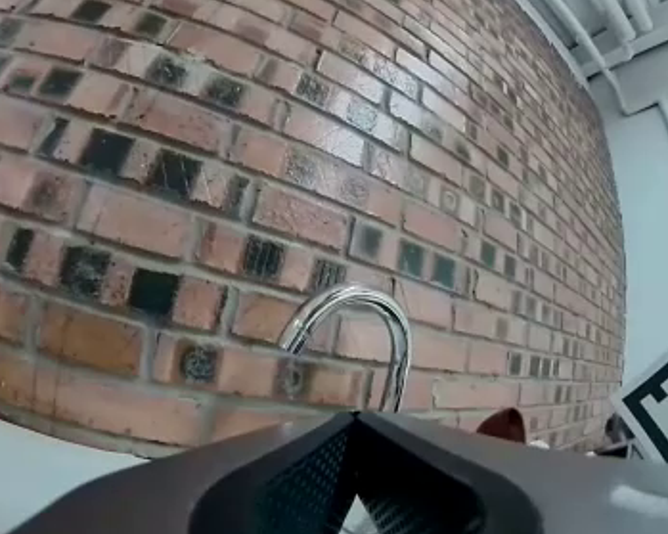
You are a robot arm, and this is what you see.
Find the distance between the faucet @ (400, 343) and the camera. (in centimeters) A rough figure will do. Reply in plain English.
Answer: Seen from the camera, the faucet @ (400, 343) lies at a depth of 28 centimeters.
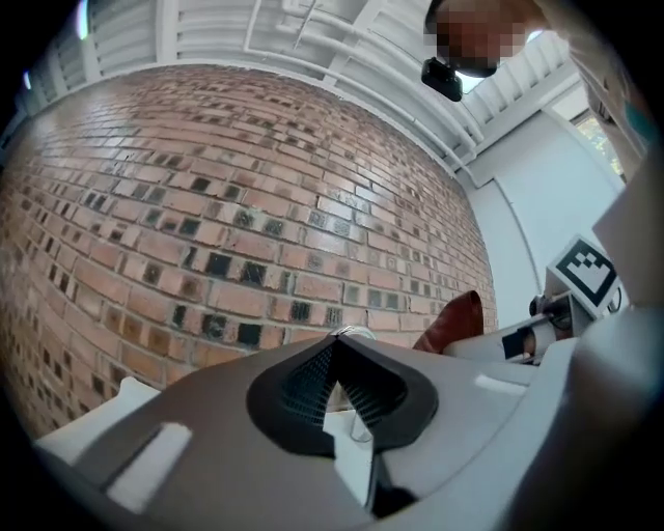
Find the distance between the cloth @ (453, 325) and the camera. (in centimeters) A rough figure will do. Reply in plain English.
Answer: Seen from the camera, the cloth @ (453, 325) lies at a depth of 14 centimeters.
